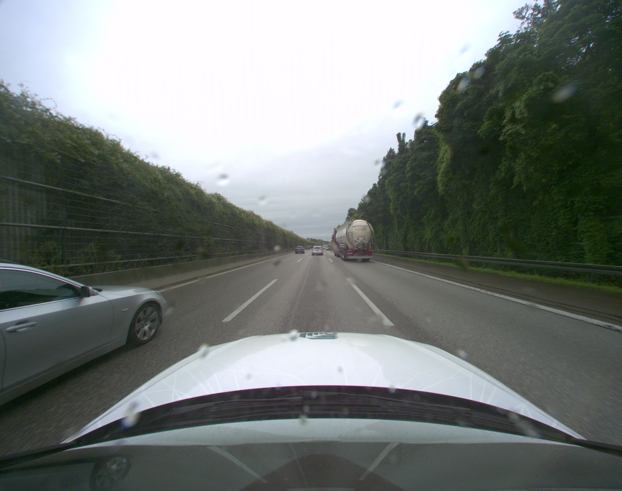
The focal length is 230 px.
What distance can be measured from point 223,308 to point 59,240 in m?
4.79

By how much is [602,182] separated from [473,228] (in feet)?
26.7

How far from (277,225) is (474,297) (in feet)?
106

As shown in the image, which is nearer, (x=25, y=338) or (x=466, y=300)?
(x=25, y=338)

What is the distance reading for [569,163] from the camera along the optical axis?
30.1ft

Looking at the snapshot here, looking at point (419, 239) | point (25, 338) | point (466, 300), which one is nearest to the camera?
point (25, 338)

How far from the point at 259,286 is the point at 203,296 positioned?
6.85 feet

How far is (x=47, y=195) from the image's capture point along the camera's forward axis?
5900mm

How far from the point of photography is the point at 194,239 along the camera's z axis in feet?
41.0

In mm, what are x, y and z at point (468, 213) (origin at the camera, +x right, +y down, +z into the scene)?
(11077, -2228, 16841)

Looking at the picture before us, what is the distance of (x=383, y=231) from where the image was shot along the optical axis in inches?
1463

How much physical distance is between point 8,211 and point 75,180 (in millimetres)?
1745

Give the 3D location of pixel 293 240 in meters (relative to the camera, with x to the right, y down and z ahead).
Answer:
(-5.68, -0.99, 59.28)

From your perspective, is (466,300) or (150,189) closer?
(466,300)

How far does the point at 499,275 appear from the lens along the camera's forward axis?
1096 cm

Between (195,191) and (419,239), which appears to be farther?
(419,239)

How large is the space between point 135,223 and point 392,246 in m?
32.6

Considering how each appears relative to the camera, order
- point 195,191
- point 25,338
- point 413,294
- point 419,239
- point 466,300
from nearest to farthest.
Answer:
1. point 25,338
2. point 466,300
3. point 413,294
4. point 195,191
5. point 419,239

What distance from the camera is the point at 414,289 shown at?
7704 mm

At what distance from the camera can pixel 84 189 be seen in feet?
23.1

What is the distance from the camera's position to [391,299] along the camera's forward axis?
20.8ft

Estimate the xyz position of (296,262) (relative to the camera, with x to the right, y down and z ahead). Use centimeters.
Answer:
(-180, 166, 2183)

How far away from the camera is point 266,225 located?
30.1 m
